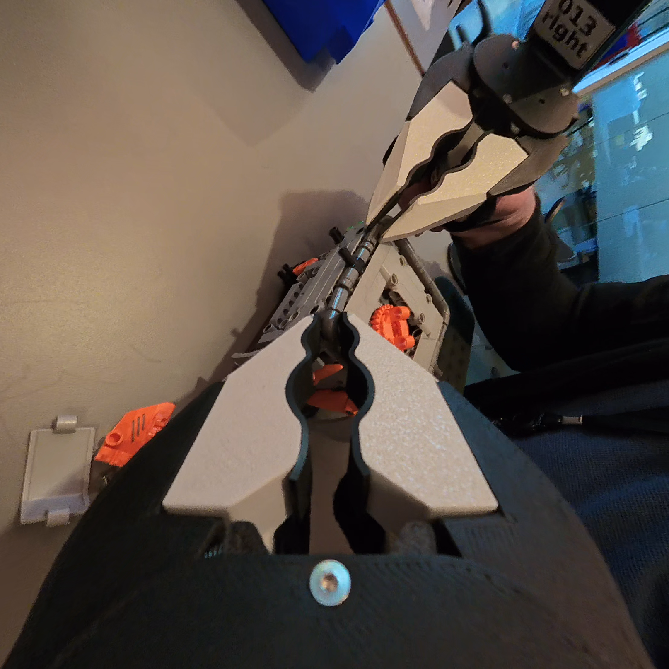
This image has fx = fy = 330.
Prompt: Say whether the point at (651, 265) sits closer to the lens than the grey segmented rod at pixel (354, 270) does. Return a boolean.
Response: False

Prompt: What's the z-distance of the point at (423, 51) from the camera? Roughly is fine.
Response: 1376 millimeters

Prompt: Does the point at (230, 414) lie beyond 50 millimeters of the camera? Return a boolean.
Response: True

Prompt: Can you measure the grey segmented rod at pixel (354, 270) to the point at (475, 384)? Roughly is fine.
Response: 318 millimeters

Prompt: Now determine: the point at (649, 308) or the point at (64, 15), which is farther from the camera?
Response: The point at (649, 308)

